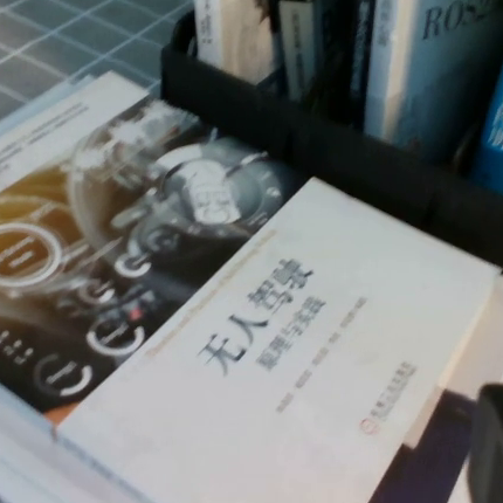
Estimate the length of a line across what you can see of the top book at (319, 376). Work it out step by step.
True size ≈ 10.8 cm
Edges: (218, 272), (395, 454)
Size in the image = sqrt((395 - 218)^2 + (454 - 272)^2) = 254 px
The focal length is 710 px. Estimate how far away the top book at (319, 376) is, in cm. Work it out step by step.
Depth = focal length * true size / size in the image = 710 * 10.8 / 254 = 30.2 cm
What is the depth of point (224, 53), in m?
0.387
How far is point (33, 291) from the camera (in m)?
0.300
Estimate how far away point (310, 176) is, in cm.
38.4
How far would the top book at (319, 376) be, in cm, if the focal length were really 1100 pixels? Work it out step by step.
Depth = focal length * true size / size in the image = 1100 * 10.8 / 254 = 46.8 cm
